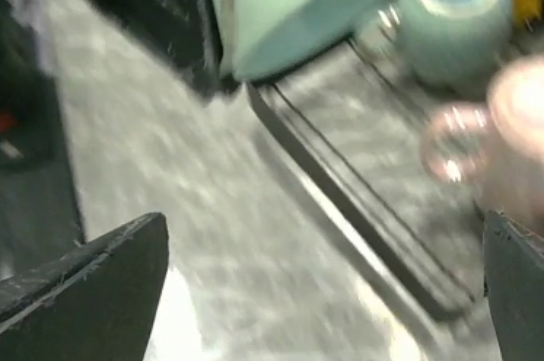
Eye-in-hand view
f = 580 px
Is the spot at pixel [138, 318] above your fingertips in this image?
No.

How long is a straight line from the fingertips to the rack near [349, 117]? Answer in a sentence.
It's 42.4cm.

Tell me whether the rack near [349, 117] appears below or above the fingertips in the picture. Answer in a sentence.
The rack near [349, 117] appears above the fingertips in the picture.

